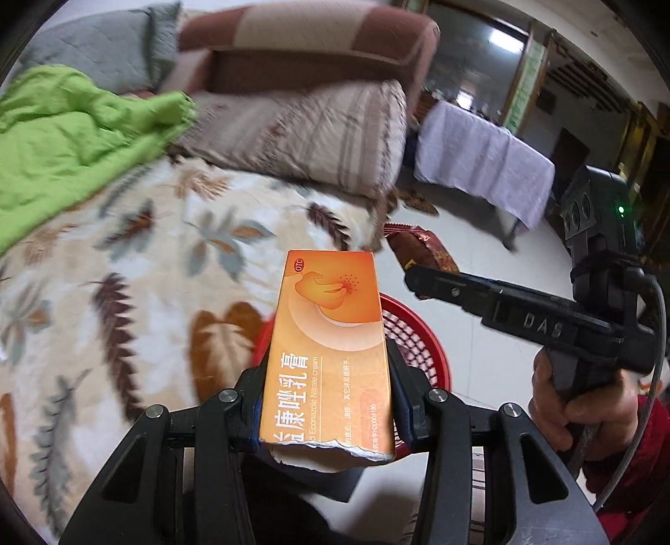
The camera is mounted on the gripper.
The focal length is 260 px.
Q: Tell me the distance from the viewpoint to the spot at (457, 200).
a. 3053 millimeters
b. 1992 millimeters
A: b
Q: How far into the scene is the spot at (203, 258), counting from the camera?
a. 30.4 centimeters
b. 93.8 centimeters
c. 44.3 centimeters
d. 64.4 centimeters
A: a
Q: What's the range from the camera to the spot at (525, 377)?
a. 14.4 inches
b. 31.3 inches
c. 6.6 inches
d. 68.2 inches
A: b
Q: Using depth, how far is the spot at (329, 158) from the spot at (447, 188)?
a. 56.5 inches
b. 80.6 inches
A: b
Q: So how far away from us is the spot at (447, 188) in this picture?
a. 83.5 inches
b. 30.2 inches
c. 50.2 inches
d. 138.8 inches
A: a
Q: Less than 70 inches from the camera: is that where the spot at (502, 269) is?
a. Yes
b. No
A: a
